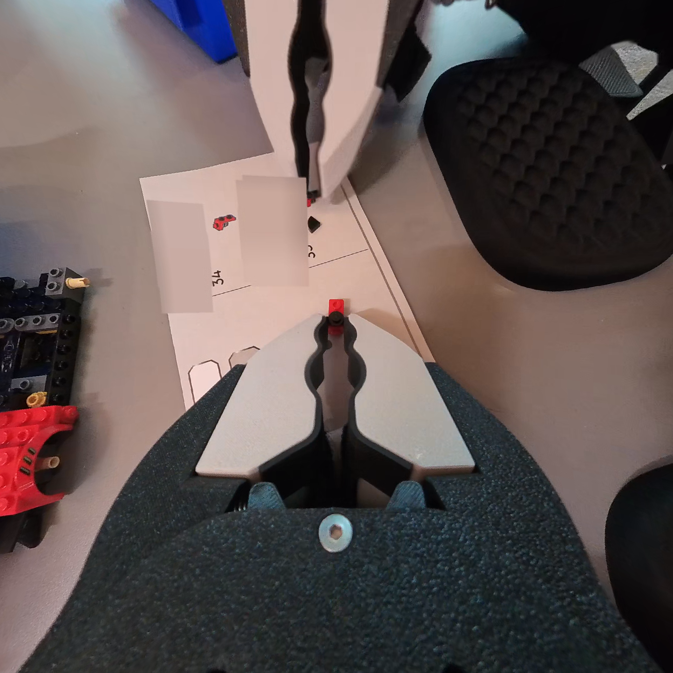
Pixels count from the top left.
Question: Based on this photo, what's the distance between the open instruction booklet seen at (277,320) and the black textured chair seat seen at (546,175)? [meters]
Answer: about 0.182 m

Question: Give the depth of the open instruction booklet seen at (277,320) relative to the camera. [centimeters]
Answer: about 15.6 cm

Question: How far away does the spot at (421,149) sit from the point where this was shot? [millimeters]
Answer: about 200 mm

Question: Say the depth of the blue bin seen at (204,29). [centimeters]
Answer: about 20.1 cm

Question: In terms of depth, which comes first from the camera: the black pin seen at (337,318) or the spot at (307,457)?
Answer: the spot at (307,457)

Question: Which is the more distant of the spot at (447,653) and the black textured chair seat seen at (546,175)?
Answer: the black textured chair seat seen at (546,175)

